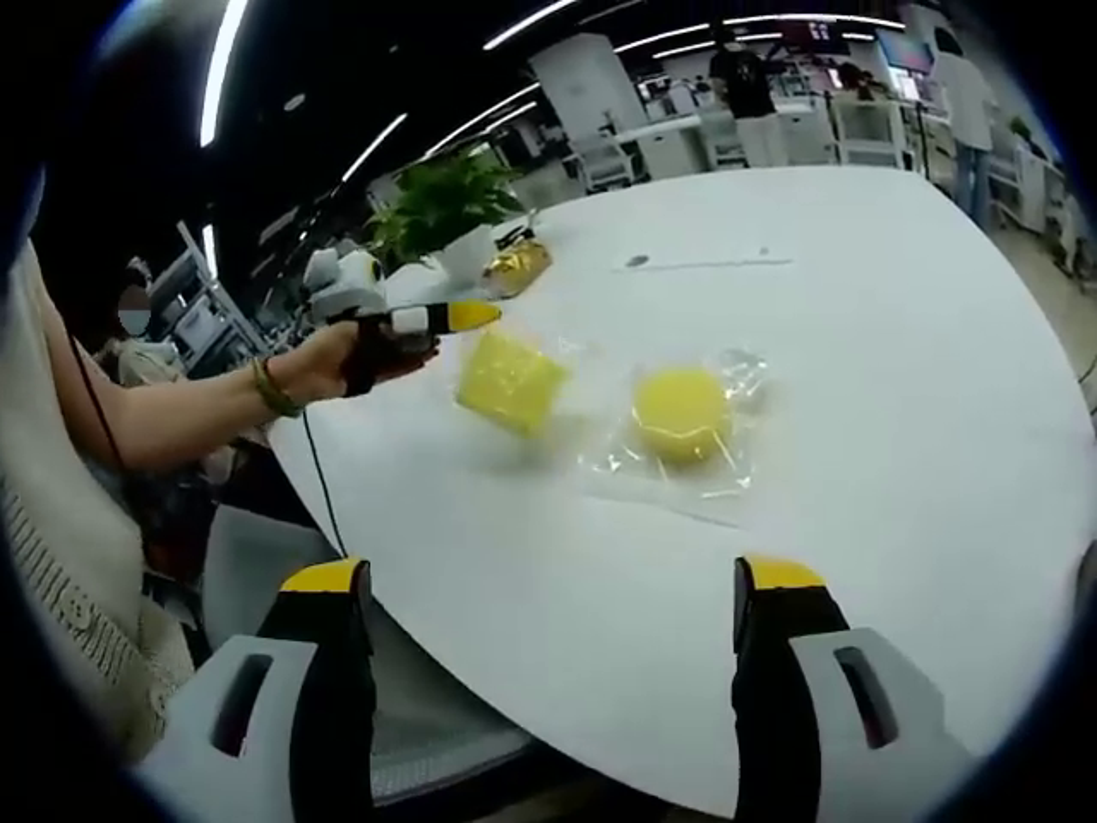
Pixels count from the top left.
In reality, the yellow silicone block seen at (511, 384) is nine centimetres wide.
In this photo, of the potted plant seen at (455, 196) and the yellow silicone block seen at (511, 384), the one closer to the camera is the yellow silicone block.
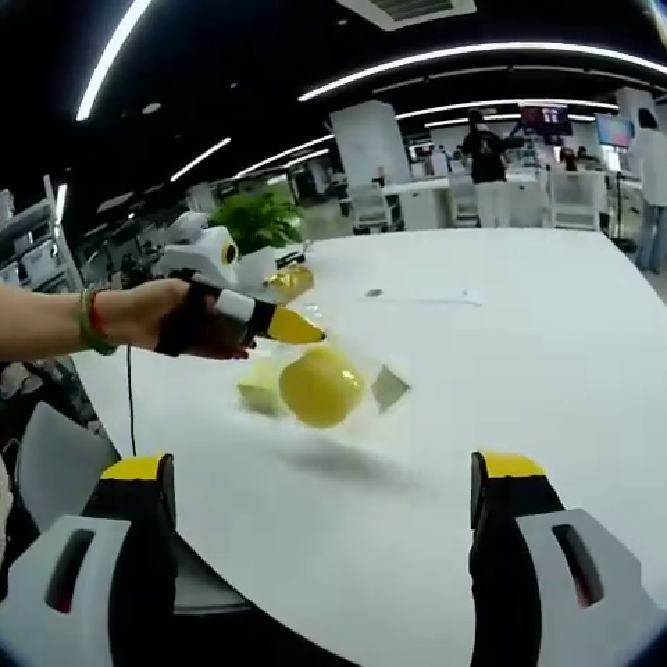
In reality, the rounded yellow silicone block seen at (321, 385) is seven centimetres wide.
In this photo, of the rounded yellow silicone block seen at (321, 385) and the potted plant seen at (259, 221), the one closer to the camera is the rounded yellow silicone block.
